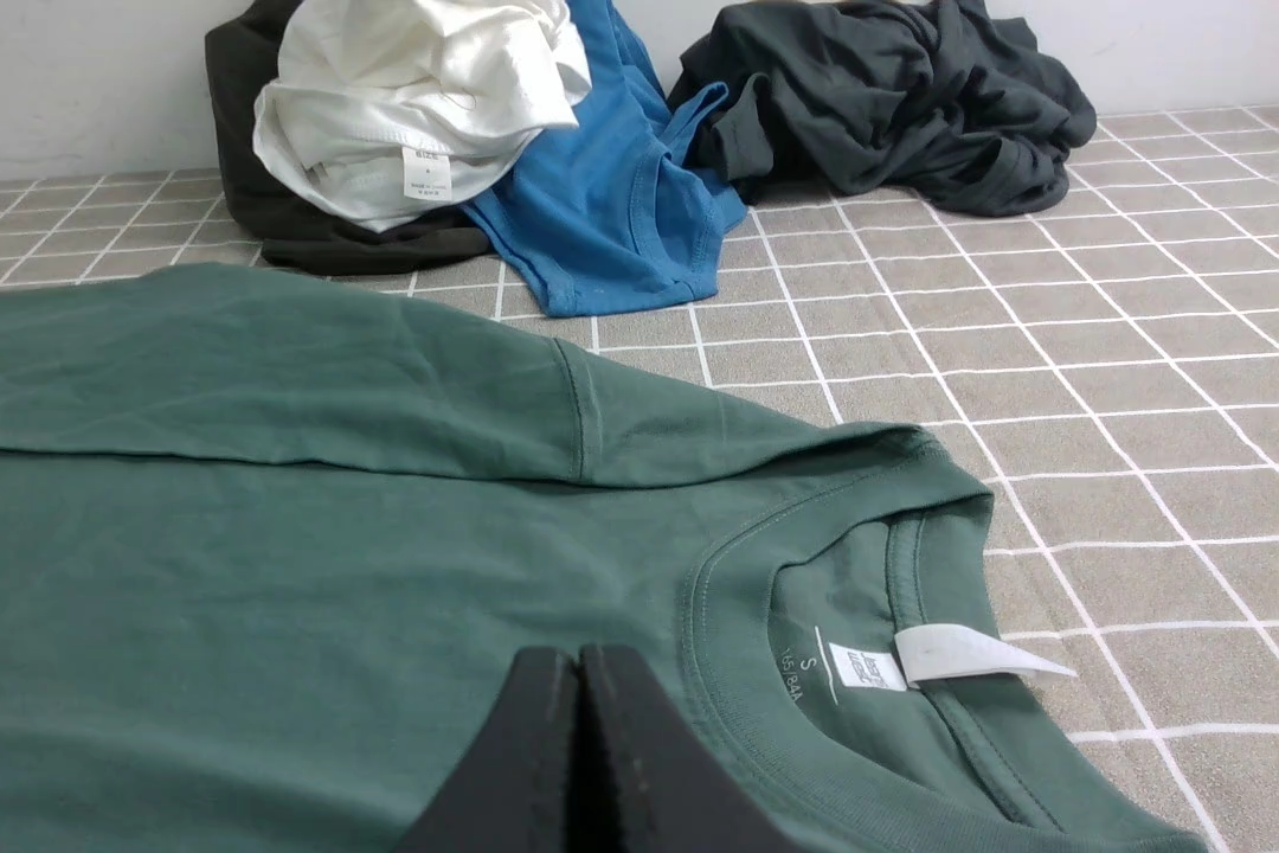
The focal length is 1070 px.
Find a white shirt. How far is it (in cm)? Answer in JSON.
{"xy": [429, 75], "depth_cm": 58.5}
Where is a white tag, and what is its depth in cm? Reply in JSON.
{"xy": [944, 649], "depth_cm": 31.1}
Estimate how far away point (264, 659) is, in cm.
34.0
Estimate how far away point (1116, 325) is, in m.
0.488
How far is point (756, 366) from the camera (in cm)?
47.8
